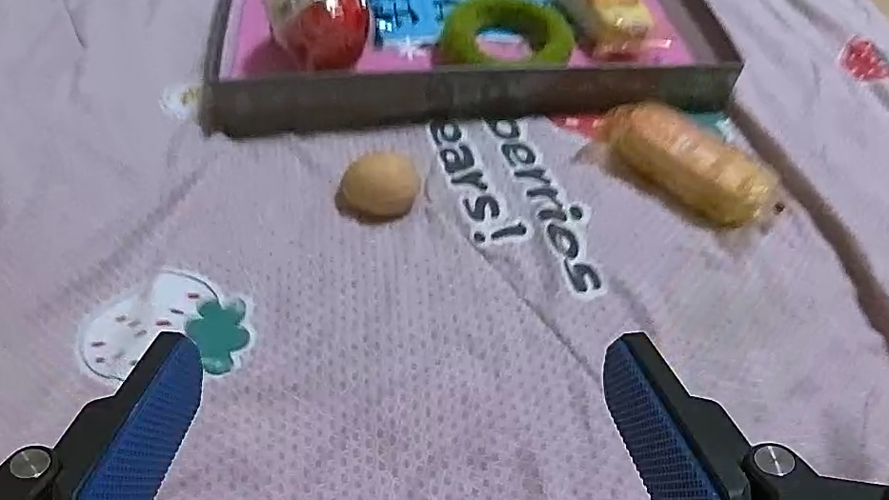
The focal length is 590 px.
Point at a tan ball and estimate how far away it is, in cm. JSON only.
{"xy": [378, 184], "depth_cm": 25.9}
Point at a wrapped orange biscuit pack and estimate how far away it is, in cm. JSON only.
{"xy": [693, 163], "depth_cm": 25.4}
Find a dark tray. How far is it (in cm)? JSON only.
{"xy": [466, 96], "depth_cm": 30.3}
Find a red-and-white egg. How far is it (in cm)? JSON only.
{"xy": [321, 9], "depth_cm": 27.7}
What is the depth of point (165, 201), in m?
0.263
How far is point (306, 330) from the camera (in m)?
0.224
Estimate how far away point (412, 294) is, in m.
0.236
